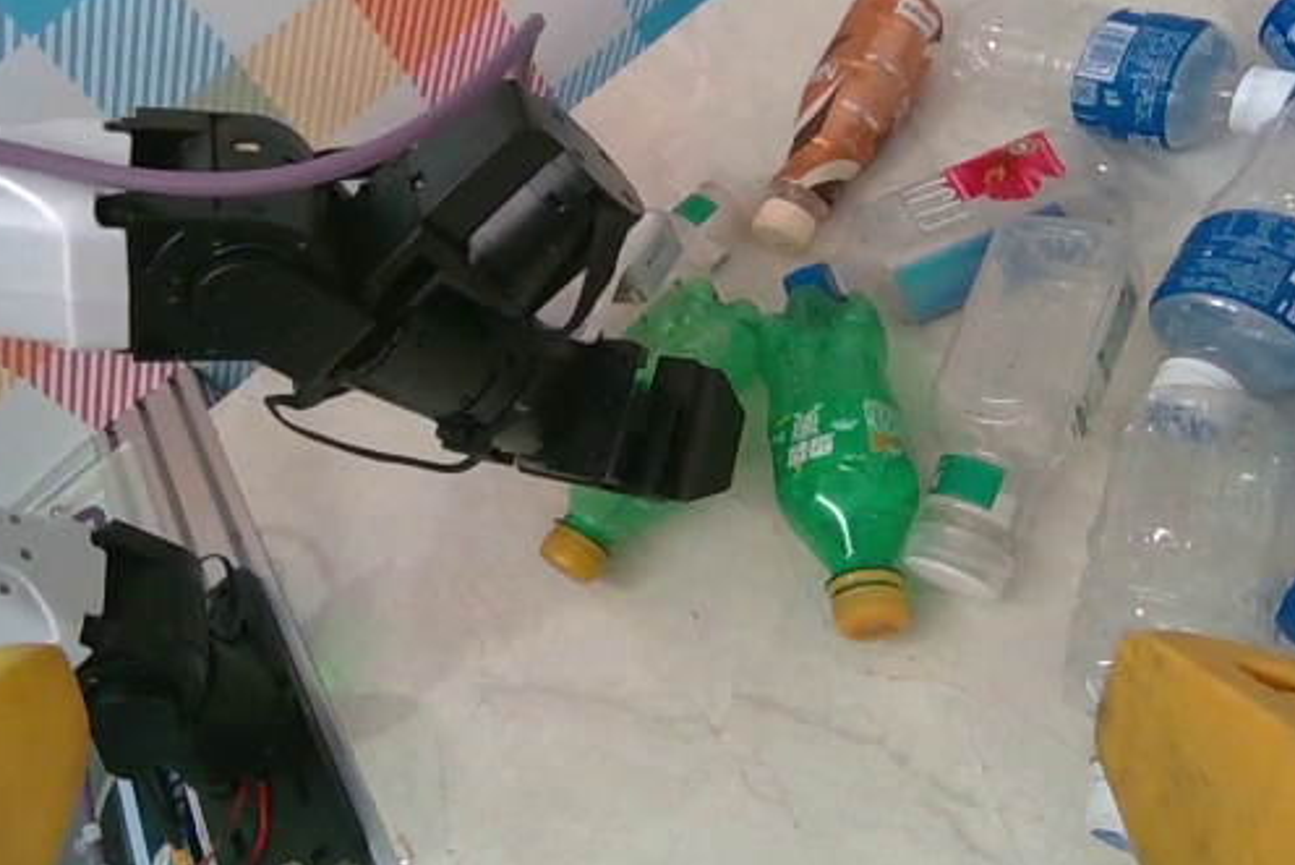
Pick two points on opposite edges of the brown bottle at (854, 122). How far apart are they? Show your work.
Physical size ≈ 5.1 cm
Edge pixels: (803, 97), (885, 137)
Size in the image = √((885 - 803)² + (137 - 97)²) = 91 px
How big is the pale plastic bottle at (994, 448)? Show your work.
Physical size ≈ 17.1 cm
Edge pixels: (939, 586), (1087, 221)
Size in the image = √((1087 - 939)² + (586 - 221)²) = 394 px
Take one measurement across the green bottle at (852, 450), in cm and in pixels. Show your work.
Physical size ≈ 5.6 cm
Edge pixels: (773, 468), (903, 439)
Size in the image = √((903 - 773)² + (468 - 439)²) = 133 px
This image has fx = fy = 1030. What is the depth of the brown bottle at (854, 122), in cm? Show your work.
Depth = focal length · physical size / size in the image = 1030 · 5.1 / 91 = 57.7 cm
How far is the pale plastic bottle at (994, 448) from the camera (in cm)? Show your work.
Depth = focal length · physical size / size in the image = 1030 · 17.1 / 394 = 44.7 cm
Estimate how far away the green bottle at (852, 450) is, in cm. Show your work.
Depth = focal length · physical size / size in the image = 1030 · 5.6 / 133 = 43.4 cm
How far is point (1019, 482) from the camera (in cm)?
41.3
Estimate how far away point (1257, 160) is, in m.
0.438
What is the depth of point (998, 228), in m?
0.466
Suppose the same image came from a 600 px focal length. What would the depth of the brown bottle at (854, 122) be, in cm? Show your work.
Depth = focal length · physical size / size in the image = 600 · 5.1 / 91 = 33.6 cm
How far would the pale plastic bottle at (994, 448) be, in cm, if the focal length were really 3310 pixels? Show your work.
Depth = focal length · physical size / size in the image = 3310 · 17.1 / 394 = 143.7 cm
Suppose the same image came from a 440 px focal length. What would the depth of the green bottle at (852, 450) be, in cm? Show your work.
Depth = focal length · physical size / size in the image = 440 · 5.6 / 133 = 18.5 cm
